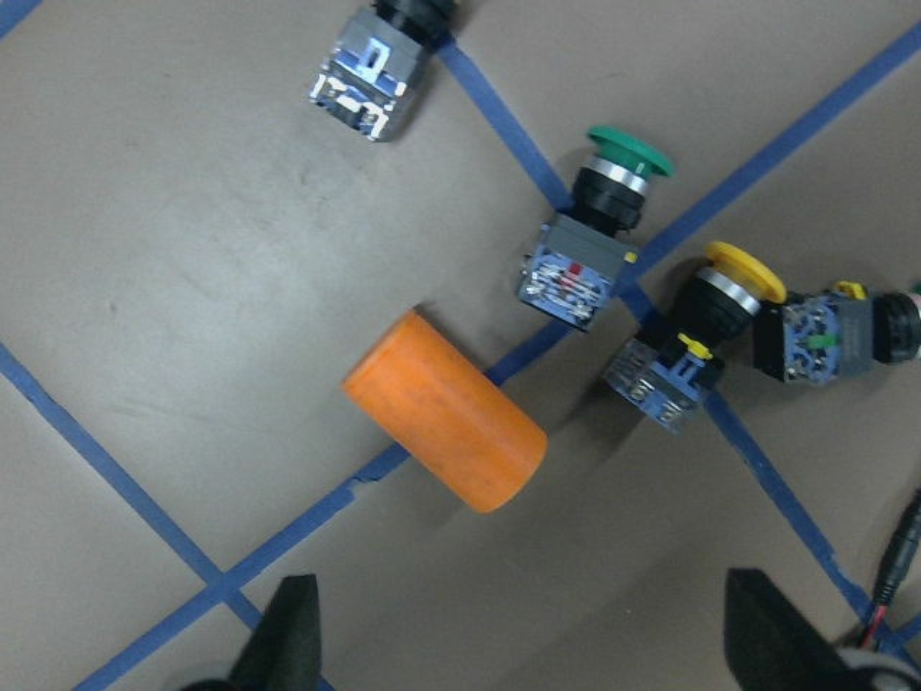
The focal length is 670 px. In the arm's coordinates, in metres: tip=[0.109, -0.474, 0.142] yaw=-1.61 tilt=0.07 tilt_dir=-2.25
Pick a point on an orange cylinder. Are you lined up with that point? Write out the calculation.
Orange cylinder: at (420, 389)
Where the gripper would land: (481, 451)
Error right in the picture ≈ -0.023 m
Error up in the picture ≈ 0.026 m
Picture right, in the arm's axes = (cos(yaw), sin(yaw)) = (cos(-1.61), sin(-1.61)) = (-0.039, -0.999)
Picture up, in the arm's axes = (-sin(yaw), cos(yaw)) = (0.999, -0.039)
Move = error right · picture right + error up · picture up = -0.023 · (-0.039, -0.999) + 0.026 · (0.999, -0.039) = (0.027, 0.022) m
New position = tip + move = (0.109, -0.474) + (0.027, 0.022) = (0.136, -0.452) m
Length of the move = √(0.027² + 0.022²) = 0.035 m
Lined up (within 0.02 m)? 0.035 ≥ 0.02, so no
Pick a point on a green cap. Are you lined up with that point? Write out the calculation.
Green cap: at (619, 147)
Where the gripper would land: (481, 451)
Error right in the picture ≈ 0.056 m
Error up in the picture ≈ 0.117 m
Picture right, in the arm's axes = (cos(yaw), sin(yaw)) = (cos(-1.61), sin(-1.61)) = (-0.039, -0.999)
Picture up, in the arm's axes = (-sin(yaw), cos(yaw)) = (0.999, -0.039)
Move = error right · picture right + error up · picture up = 0.056 · (-0.039, -0.999) + 0.117 · (0.999, -0.039) = (0.115, -0.061) m
New position = tip + move = (0.109, -0.474) + (0.115, -0.061) = (0.224, -0.535) m
Length of the move = √(0.115² + (-0.061)²) = 0.130 m
Lined up (within 0.02 m)? 0.130 ≥ 0.02, so no
